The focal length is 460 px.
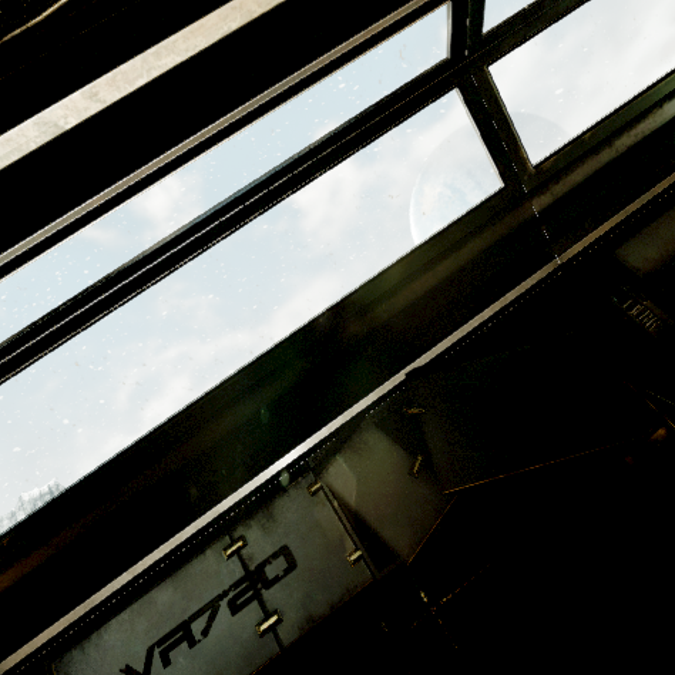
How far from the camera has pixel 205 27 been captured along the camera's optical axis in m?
1.42

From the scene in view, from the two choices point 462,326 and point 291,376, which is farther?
point 462,326

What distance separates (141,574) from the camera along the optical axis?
2469mm

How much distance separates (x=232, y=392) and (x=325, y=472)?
0.64 metres

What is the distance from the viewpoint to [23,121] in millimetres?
1356

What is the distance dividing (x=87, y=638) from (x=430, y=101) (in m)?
3.17

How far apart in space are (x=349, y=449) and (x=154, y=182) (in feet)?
5.26

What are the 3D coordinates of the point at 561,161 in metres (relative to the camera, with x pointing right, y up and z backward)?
(1.24, 0.98, -2.43)

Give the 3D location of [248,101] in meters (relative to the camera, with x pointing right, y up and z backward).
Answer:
(-0.35, 0.92, -1.70)

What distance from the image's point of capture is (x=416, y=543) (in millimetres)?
2256

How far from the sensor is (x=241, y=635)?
2289mm

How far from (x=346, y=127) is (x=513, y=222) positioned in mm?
1067

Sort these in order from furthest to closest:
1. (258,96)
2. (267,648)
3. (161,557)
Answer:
(161,557)
(267,648)
(258,96)

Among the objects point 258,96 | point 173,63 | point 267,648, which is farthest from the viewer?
point 267,648

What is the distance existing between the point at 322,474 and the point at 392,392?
22.4 inches

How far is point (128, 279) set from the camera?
2.07m

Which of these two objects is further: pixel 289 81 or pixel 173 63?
pixel 289 81

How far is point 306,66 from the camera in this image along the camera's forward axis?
172 centimetres

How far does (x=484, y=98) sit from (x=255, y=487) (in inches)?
92.7

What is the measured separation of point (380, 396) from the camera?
99.8 inches

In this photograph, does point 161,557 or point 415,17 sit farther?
point 161,557

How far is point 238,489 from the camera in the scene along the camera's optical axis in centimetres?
247

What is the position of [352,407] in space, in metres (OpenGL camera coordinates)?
(0.08, -0.37, -2.51)
